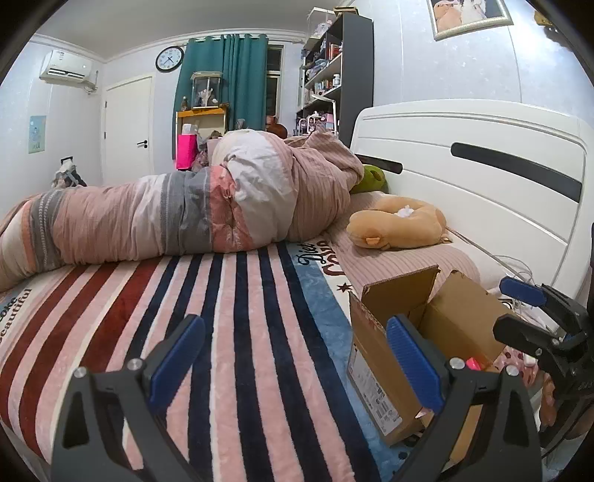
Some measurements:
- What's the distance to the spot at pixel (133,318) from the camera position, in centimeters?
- 37.9 centimeters
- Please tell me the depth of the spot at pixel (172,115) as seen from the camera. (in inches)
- 89.2 inches
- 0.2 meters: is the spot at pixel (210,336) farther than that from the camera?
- yes
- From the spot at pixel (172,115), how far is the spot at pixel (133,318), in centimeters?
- 298.7 centimeters
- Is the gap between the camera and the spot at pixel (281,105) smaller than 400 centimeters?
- yes
